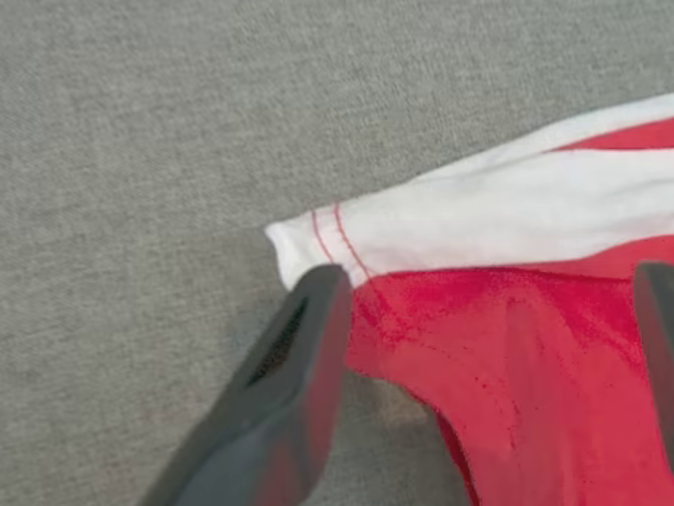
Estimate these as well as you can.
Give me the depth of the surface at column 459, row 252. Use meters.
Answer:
About 0.171 m.
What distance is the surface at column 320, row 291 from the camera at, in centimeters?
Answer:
About 10.0 cm.
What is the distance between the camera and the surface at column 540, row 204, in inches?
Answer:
About 6.8 in.
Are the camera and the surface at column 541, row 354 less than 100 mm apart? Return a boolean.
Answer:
False
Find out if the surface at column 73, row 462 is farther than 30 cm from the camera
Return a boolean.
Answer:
False
